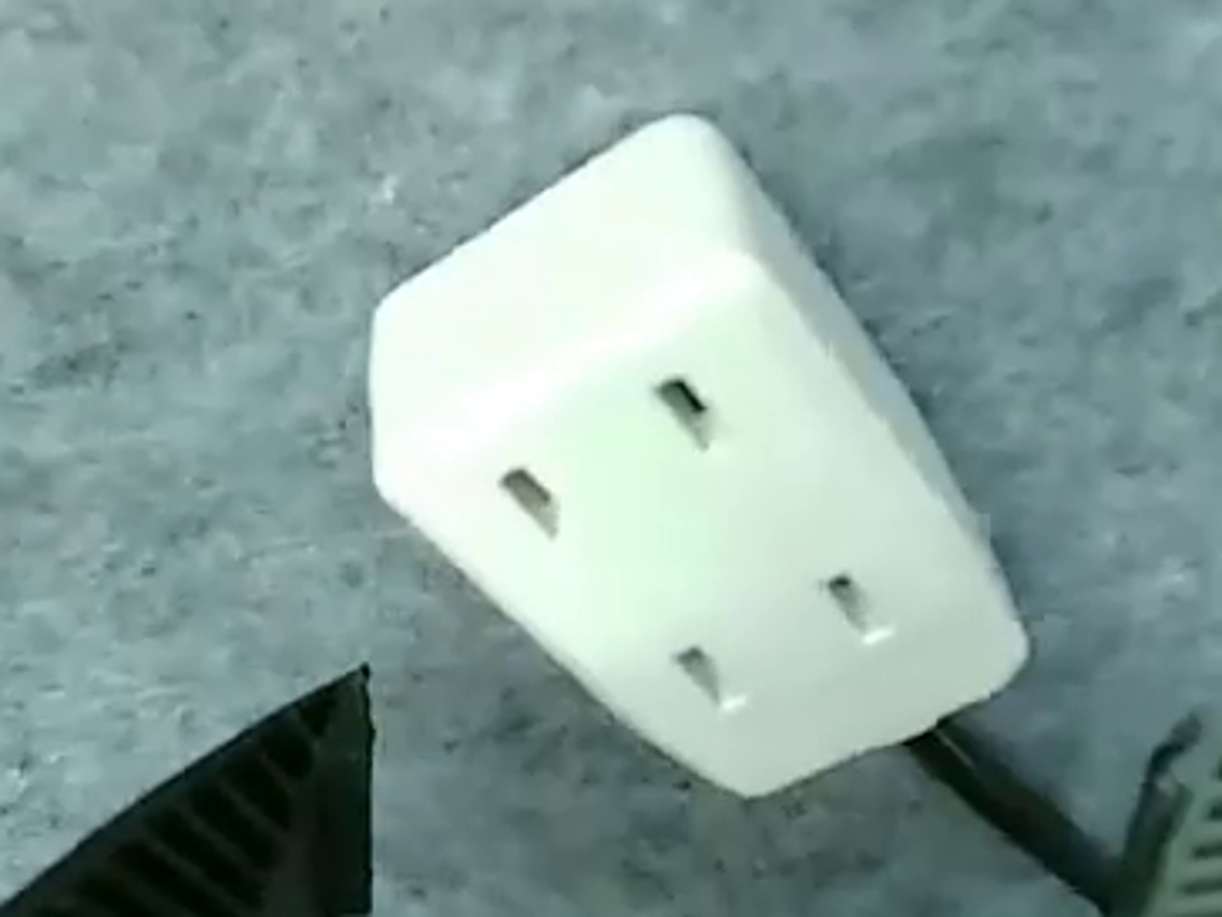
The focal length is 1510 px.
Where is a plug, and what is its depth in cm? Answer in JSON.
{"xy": [636, 414], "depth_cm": 9.5}
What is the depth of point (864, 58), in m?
0.099
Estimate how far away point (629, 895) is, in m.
0.160
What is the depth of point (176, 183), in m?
0.104
